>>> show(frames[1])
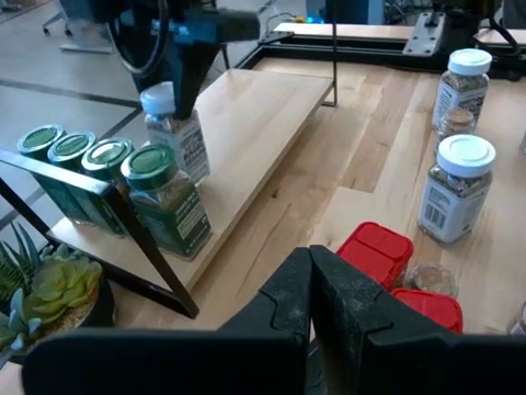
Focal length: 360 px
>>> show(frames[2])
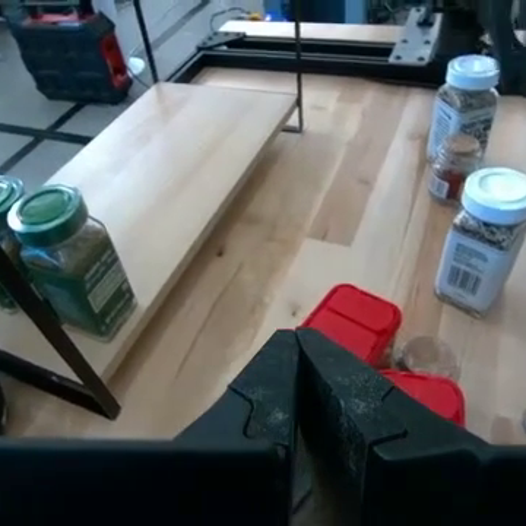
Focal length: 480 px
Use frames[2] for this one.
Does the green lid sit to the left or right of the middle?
Left
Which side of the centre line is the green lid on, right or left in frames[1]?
Left
